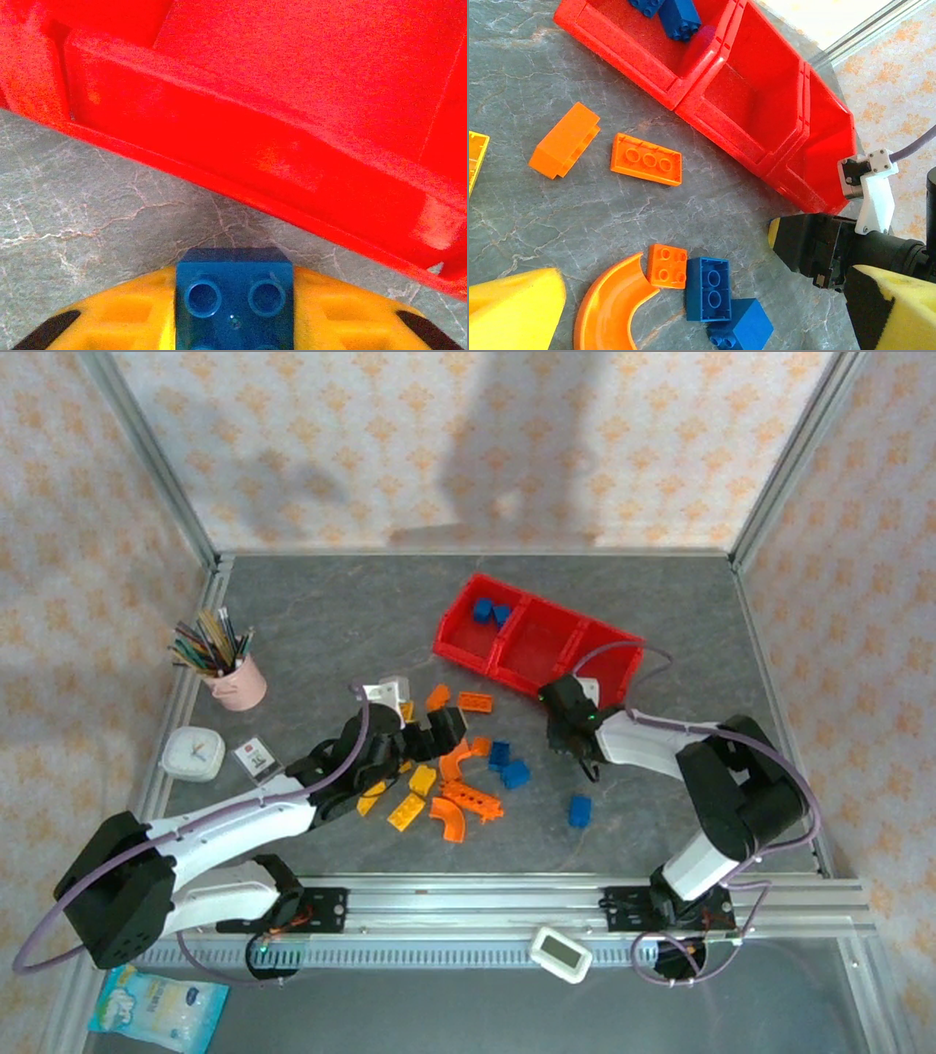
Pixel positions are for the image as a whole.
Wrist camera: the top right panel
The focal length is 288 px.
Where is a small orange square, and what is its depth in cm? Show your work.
Pixel: (667, 264)
Edges: (665, 288), (668, 246)
Apparent size = √((668 − 665)² + (288 − 246)²) = 42 px
True size ≈ 3.2 cm
Depth = focal length × true size ÷ apparent size = 288 × 3.2 ÷ 42 = 21.9 cm
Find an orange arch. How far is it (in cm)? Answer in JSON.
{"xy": [611, 306], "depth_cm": 18.7}
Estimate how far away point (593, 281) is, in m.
0.198
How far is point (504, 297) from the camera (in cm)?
7.5
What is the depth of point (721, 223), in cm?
29.3
